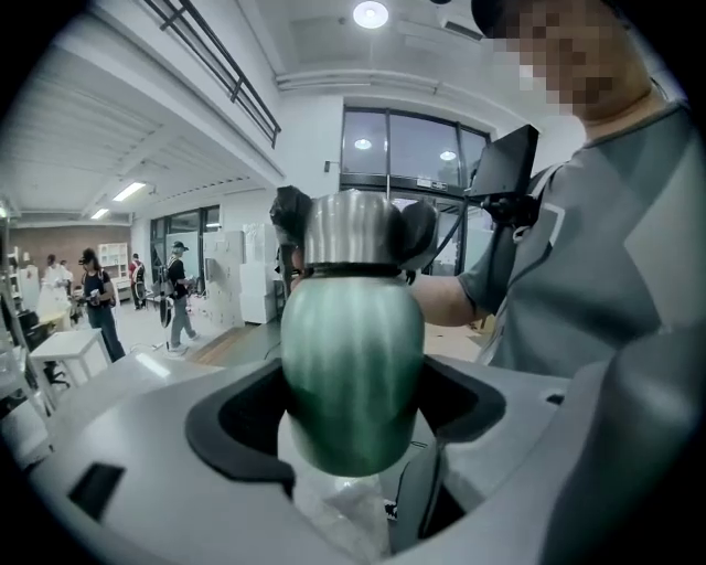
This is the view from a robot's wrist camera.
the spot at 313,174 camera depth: 106.1 in.
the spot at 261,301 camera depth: 99.3 in.
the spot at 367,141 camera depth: 112.2 in.
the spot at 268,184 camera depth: 96.2 in.
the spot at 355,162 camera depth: 114.8 in.
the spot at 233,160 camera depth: 60.5 in.
